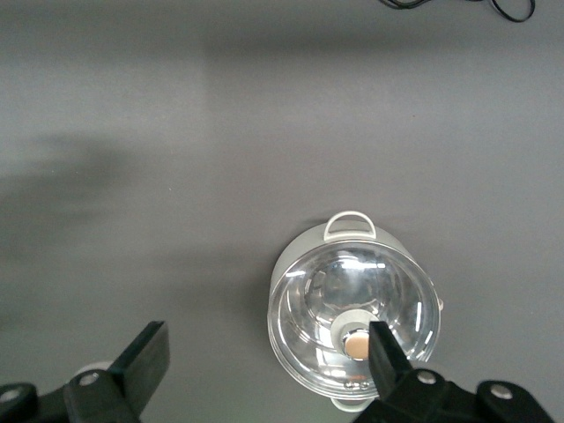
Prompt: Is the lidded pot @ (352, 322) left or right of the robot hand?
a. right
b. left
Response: a

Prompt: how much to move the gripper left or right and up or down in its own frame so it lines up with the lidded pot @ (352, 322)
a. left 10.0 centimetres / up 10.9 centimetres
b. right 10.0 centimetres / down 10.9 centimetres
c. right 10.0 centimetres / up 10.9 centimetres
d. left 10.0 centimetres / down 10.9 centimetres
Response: b

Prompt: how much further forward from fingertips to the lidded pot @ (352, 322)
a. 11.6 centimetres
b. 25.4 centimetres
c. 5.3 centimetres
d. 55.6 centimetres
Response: b

